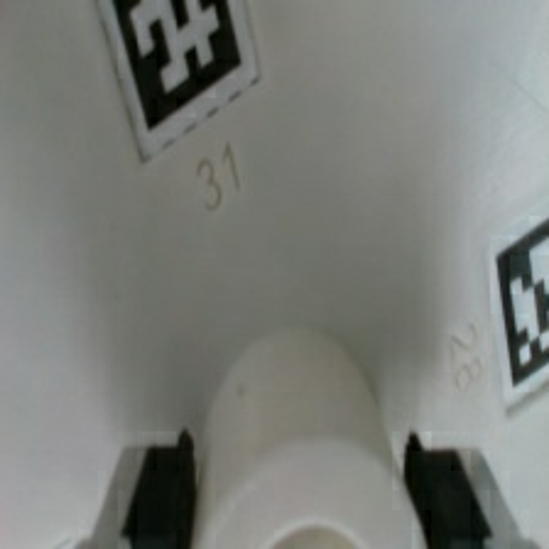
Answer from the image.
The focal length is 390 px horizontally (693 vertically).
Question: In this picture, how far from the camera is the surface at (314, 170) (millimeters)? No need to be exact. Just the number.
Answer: 96

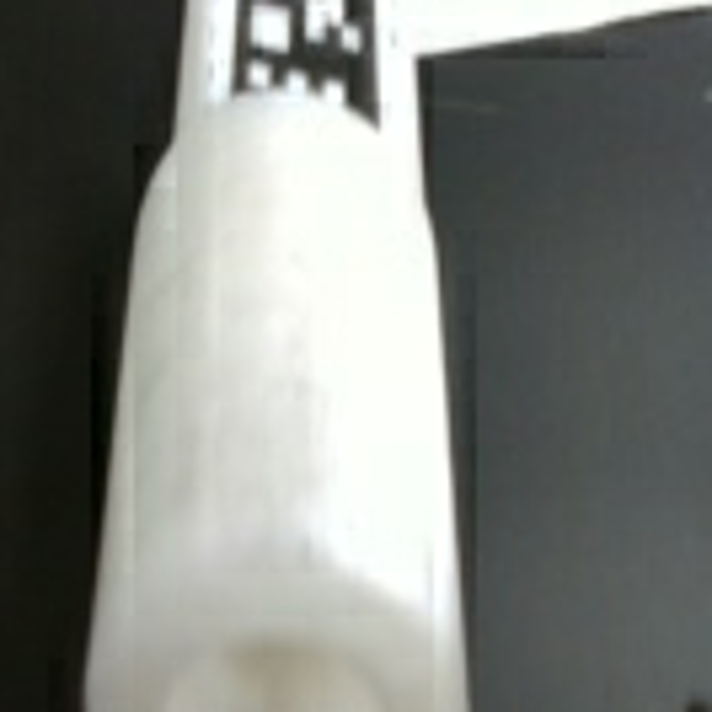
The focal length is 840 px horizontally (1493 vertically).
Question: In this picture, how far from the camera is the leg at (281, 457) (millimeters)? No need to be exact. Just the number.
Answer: 79

